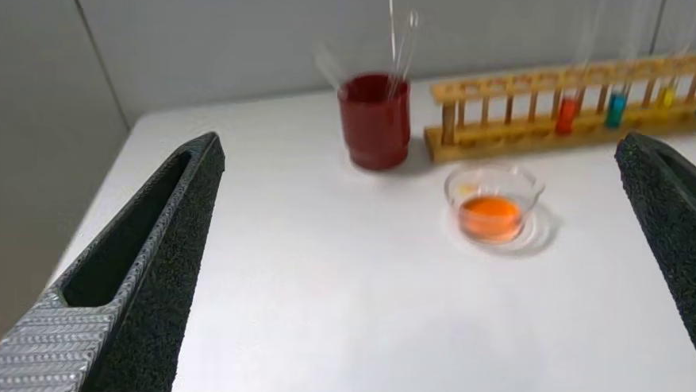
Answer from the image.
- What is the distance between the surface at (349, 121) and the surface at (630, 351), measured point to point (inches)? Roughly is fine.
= 13
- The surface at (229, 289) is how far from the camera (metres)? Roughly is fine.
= 0.47
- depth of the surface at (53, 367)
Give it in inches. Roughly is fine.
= 3
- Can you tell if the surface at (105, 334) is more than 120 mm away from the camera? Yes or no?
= No.
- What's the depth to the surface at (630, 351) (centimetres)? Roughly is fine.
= 37
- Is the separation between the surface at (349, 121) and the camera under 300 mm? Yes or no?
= No.
